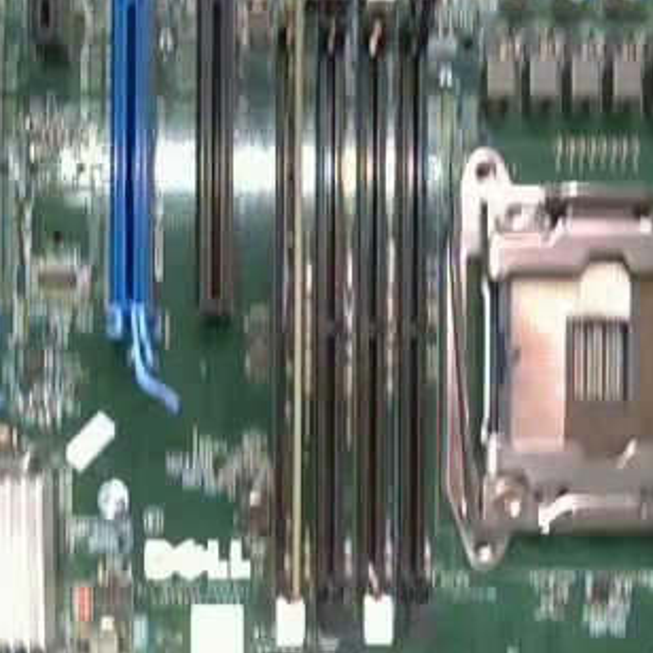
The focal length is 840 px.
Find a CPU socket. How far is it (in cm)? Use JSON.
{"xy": [594, 295], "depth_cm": 20.8}
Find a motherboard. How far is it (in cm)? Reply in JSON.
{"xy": [355, 295], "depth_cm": 20.8}
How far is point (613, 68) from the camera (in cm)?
20.4
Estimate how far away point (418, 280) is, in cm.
20.8
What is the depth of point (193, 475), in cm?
21.0
